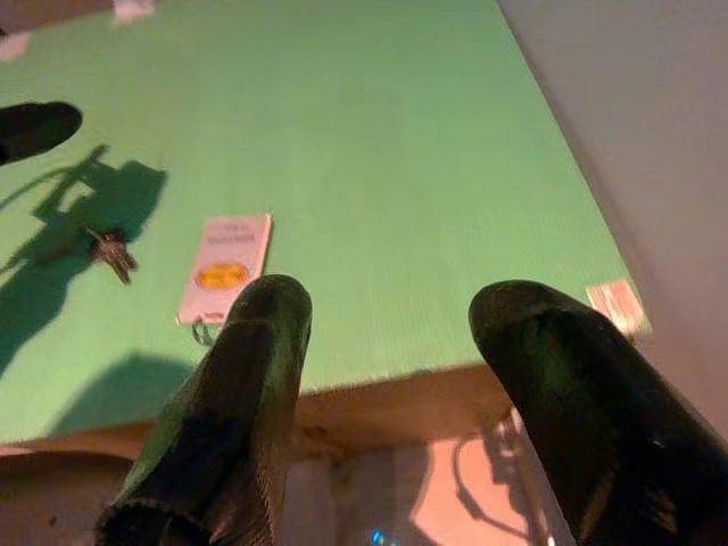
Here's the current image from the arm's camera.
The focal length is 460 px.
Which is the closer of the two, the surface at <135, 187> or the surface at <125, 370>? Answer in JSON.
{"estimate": "surface at <125, 370>"}

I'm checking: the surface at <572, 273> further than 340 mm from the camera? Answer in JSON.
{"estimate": false}

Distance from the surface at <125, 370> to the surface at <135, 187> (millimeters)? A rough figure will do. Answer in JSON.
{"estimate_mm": 145}

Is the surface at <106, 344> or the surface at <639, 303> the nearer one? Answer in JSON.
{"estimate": "surface at <639, 303>"}

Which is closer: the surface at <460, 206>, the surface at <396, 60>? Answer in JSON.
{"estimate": "surface at <460, 206>"}

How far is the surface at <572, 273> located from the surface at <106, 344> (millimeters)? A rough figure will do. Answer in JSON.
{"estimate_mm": 281}

